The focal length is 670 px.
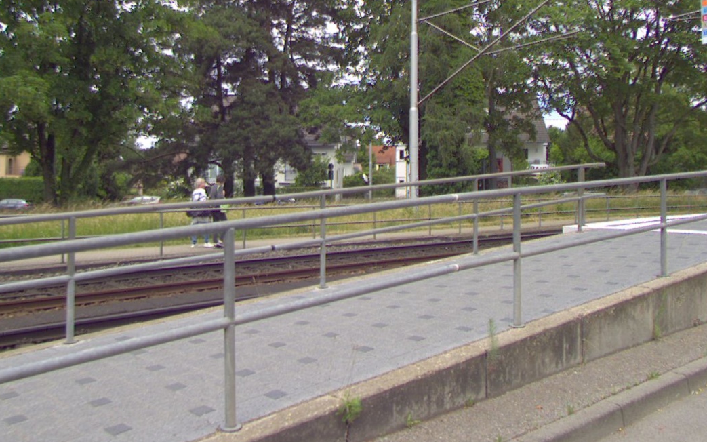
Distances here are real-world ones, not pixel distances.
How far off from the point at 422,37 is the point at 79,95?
13855mm

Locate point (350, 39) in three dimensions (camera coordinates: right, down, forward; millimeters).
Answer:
(-173, -10312, 39320)

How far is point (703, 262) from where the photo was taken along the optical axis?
22.3 feet

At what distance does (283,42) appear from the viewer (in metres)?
35.6

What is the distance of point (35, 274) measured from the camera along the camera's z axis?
36.7ft

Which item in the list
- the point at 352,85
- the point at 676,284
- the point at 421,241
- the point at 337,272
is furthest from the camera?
the point at 352,85

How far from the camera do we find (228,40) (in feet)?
102

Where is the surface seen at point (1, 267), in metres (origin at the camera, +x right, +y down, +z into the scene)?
(-6.11, 0.79, 11.23)

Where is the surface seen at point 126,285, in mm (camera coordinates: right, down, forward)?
(-3661, 998, 10616)

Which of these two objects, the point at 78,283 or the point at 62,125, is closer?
the point at 78,283

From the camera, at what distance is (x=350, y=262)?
12931 mm

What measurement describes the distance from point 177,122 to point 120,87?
5.14m

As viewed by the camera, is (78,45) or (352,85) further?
(352,85)

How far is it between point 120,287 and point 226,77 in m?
25.4

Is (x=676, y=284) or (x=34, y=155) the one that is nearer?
(x=676, y=284)

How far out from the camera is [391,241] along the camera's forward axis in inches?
677

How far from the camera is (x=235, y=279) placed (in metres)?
11.1

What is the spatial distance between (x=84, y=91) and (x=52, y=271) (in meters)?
14.9

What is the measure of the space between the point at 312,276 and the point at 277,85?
27.8 metres

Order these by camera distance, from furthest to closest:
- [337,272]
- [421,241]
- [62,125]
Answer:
[62,125] > [421,241] > [337,272]

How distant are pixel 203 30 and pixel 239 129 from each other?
6307 mm

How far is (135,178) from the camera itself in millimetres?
35591

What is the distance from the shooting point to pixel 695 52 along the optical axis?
33.2 m
